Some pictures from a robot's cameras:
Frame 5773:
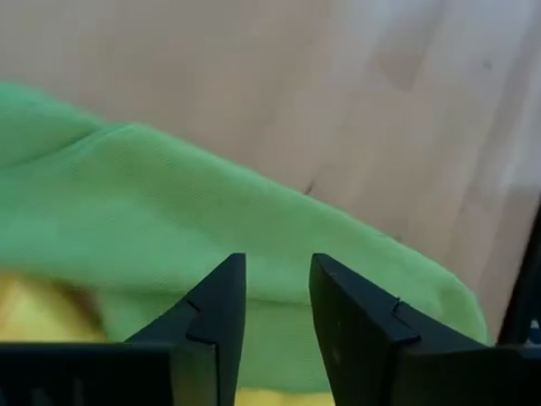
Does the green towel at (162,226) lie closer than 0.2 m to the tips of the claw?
Yes.
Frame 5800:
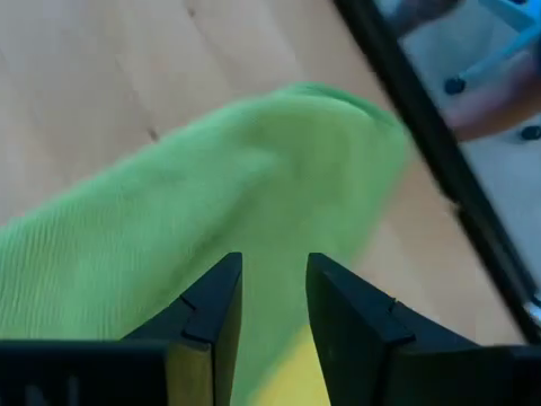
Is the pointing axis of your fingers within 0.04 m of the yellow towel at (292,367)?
No.
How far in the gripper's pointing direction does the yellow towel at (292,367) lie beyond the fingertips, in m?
0.036 m.
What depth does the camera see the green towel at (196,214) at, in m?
0.159 m.
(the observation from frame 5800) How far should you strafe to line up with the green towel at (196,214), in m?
Left 0.031 m.
